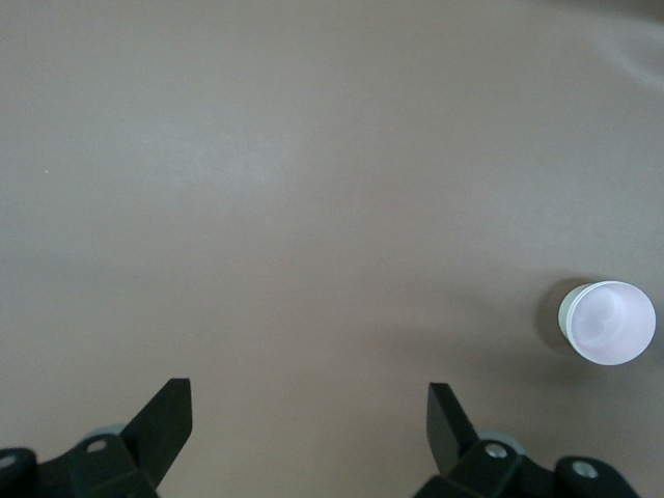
Measured from the camera, pixel <585, 75> is 58.0 cm away.
Pixel <181, 214> and pixel <274, 251> sit about 15.4 cm from each other.
The distance from the camera to pixel <121, 77> is 59.5 cm.
Pixel <29, 240> has a depth from the camera of 62.1 cm.
In this image, the depth of pixel <181, 214> is roughly 61.2 cm.
